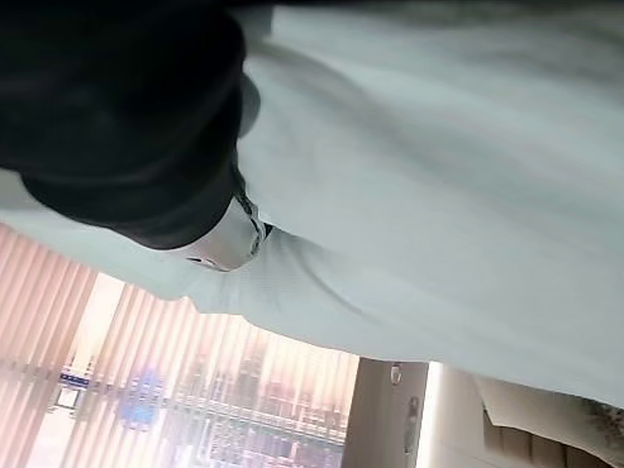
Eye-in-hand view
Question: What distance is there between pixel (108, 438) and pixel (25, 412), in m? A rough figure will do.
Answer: 0.4m

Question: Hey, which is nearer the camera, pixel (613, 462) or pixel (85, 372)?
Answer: pixel (613, 462)

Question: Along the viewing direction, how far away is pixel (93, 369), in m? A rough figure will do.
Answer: 1.7m

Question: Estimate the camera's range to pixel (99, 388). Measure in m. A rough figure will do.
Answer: 1.7m

